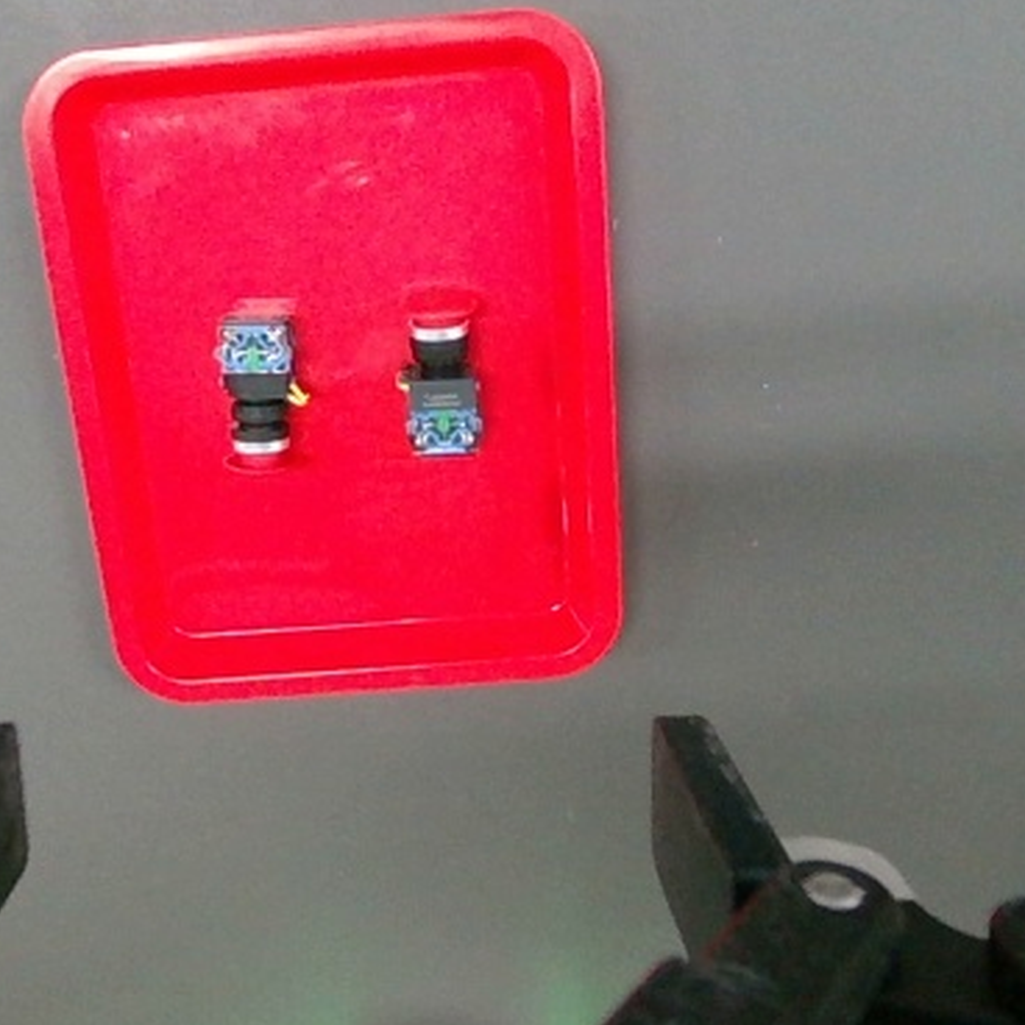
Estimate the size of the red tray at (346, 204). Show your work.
True size ≈ 33.6 cm
Opposite edges: (306, 32), (371, 689)
Size in the image = √((371 - 306)² + (689 - 32)²) = 660 px
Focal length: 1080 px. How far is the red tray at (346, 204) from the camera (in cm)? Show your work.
Depth = focal length · true size / size in the image = 1080 · 33.6 / 660 = 55.0 cm
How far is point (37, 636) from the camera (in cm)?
59.6
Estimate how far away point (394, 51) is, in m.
0.49
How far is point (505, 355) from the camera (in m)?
0.55
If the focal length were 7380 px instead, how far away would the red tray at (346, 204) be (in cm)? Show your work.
Depth = focal length · true size / size in the image = 7380 · 33.6 / 660 = 375.7 cm
